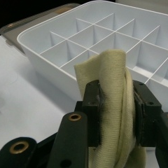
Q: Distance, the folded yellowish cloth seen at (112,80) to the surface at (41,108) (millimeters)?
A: About 209 millimeters.
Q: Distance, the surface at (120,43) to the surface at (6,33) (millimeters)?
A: About 366 millimeters.
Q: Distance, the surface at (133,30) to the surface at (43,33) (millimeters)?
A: About 206 millimeters.
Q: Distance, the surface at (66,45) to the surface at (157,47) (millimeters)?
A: About 177 millimeters.
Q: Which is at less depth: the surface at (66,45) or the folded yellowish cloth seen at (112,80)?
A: The folded yellowish cloth seen at (112,80).
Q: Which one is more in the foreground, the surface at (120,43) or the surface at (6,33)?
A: The surface at (120,43).
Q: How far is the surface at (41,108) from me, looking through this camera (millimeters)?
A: About 271 millimeters.
